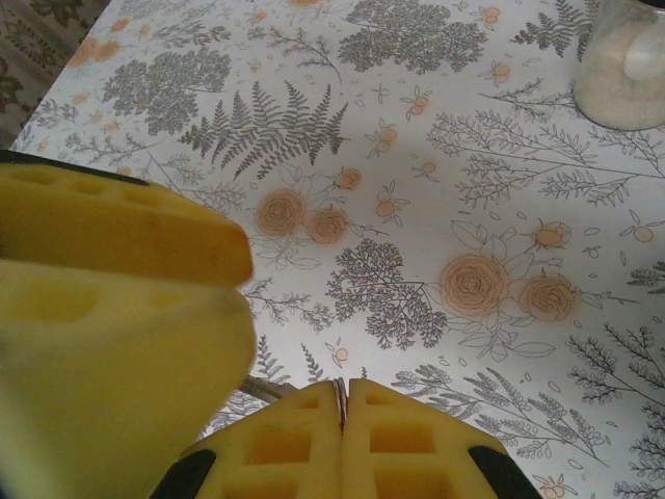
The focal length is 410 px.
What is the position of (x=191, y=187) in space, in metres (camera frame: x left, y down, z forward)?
(0.121, -0.052, 0.342)

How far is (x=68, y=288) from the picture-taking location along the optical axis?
0.189 ft

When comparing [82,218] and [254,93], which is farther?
[254,93]

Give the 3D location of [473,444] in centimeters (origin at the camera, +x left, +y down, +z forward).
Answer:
(-2.2, 3.1, 6.4)

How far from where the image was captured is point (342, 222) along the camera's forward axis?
0.288m

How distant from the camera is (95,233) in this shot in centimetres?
8.7

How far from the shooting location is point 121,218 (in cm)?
9.0

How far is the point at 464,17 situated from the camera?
1.067 ft

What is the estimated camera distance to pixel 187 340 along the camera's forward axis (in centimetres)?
6.8

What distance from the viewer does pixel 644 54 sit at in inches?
8.21

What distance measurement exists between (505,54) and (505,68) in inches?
0.52

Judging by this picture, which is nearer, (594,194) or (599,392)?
(599,392)

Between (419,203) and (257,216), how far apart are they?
0.122 metres

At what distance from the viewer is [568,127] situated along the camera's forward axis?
10.46 inches

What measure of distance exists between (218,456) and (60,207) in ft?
0.202

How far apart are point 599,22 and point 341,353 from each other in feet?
0.800

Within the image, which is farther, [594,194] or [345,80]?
[345,80]

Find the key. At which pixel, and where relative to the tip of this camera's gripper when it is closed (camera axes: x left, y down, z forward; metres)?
(341,400), offset (0.000, -0.006, -0.013)
